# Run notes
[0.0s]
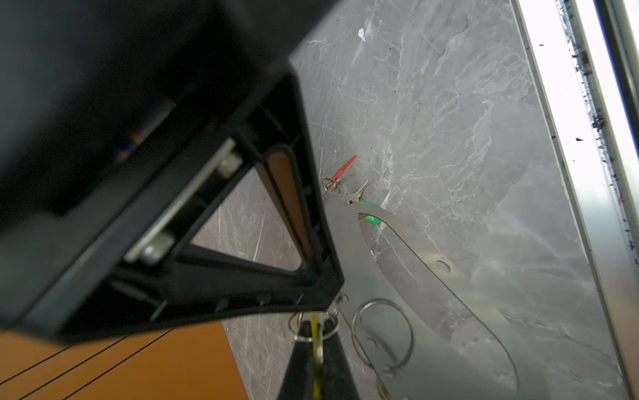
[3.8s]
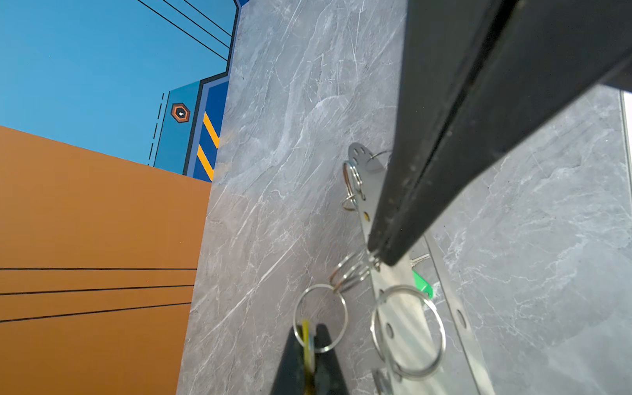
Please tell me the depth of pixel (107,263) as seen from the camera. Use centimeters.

50.1 cm

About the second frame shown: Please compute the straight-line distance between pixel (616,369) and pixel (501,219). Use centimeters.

13.8 cm

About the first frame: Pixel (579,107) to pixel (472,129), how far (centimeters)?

7.5 cm

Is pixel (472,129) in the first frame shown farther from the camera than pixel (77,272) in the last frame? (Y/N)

N

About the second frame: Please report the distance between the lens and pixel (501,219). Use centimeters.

29.7 cm

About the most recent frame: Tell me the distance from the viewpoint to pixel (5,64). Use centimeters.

39.8 cm

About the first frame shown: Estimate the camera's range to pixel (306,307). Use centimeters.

8.7 cm

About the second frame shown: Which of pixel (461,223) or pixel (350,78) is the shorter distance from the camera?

pixel (461,223)

